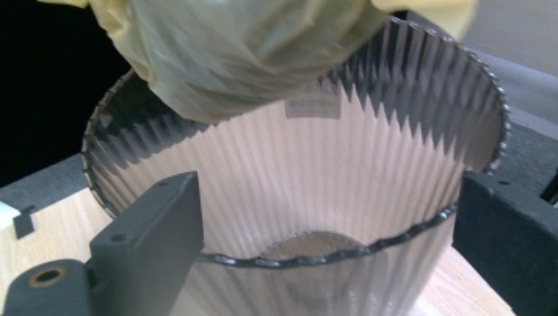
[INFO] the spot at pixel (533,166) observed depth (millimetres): 1246
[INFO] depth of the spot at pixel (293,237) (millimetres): 384
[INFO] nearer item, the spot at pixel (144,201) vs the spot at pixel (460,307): spot at pixel (144,201)
